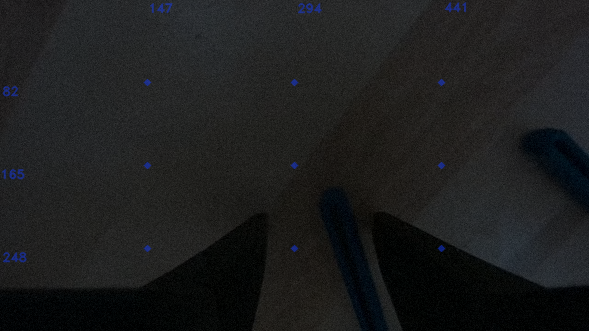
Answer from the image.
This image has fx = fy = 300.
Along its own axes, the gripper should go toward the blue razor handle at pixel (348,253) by 0.009m right and 0.013m down.
